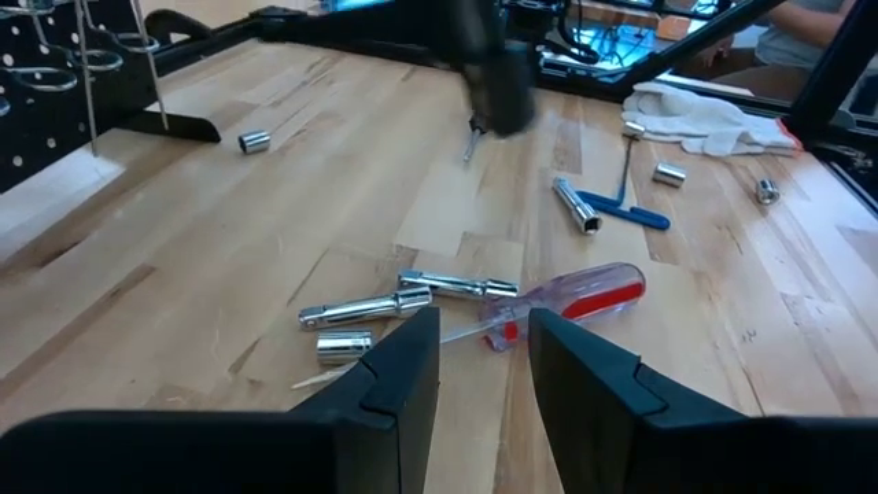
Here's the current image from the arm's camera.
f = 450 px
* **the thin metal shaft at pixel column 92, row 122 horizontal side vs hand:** left
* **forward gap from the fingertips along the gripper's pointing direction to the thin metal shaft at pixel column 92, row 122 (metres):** 0.225
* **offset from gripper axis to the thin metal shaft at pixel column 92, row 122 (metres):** 0.259 left / 0.035 up
